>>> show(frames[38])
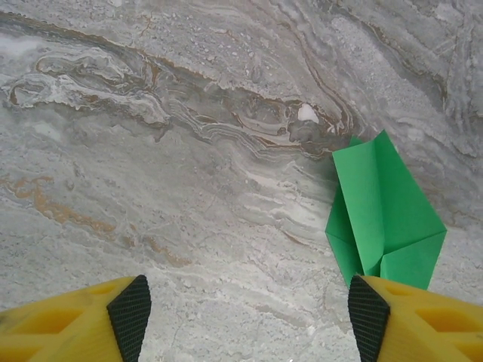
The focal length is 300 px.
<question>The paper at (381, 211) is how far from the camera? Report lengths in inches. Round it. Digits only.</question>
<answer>10</answer>
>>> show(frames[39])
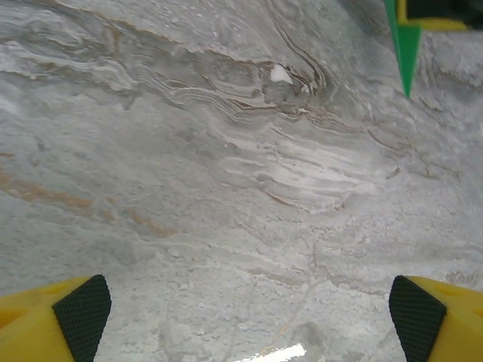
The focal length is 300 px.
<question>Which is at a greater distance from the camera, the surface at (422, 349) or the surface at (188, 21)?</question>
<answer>surface at (188, 21)</answer>
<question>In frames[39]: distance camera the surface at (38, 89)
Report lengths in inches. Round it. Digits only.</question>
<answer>7</answer>
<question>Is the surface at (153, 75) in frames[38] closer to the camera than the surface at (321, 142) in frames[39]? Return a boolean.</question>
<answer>True</answer>
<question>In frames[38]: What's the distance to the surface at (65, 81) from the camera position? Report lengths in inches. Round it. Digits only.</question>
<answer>8</answer>
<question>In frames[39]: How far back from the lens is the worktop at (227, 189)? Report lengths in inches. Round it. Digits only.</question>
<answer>9</answer>
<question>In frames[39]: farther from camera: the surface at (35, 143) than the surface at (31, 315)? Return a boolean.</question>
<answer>True</answer>
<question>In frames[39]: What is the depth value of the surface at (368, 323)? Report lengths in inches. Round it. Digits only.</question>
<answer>9</answer>
